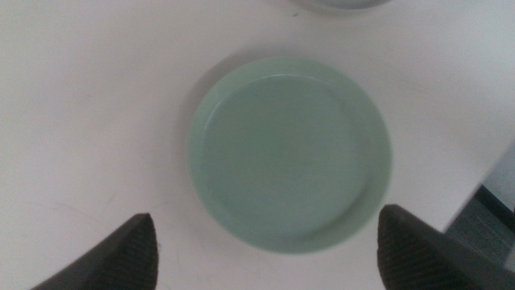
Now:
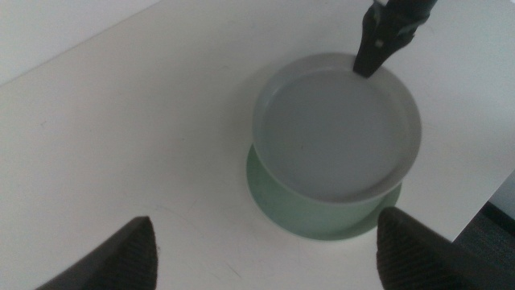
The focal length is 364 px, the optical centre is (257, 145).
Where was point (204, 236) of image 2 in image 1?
hidden
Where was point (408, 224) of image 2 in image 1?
on the gripper
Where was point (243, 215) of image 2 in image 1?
[184, 217]
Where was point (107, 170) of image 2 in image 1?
out of view
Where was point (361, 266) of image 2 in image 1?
[334, 278]
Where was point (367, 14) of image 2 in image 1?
moved
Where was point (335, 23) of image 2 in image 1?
out of view
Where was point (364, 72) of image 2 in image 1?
moved
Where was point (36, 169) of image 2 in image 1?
out of view
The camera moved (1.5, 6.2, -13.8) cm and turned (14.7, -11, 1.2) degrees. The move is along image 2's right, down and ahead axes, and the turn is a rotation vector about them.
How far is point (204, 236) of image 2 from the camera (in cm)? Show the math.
Match in image 1: hidden, so can't triangulate
Depth by eye ~ 43.1 cm
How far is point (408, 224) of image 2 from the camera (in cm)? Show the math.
Match in image 1: it moves with the camera, so can't triangulate
Depth by eye ~ 10.2 cm
